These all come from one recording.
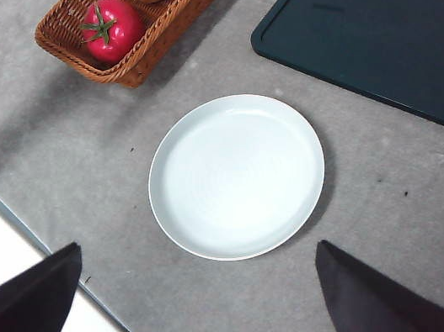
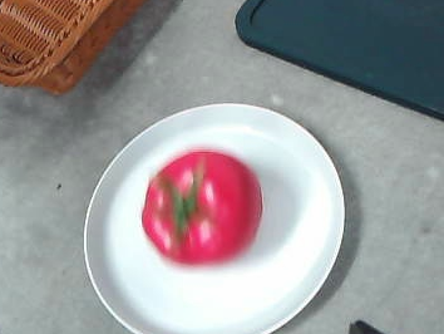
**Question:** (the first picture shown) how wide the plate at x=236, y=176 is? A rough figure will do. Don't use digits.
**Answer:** eighteen centimetres

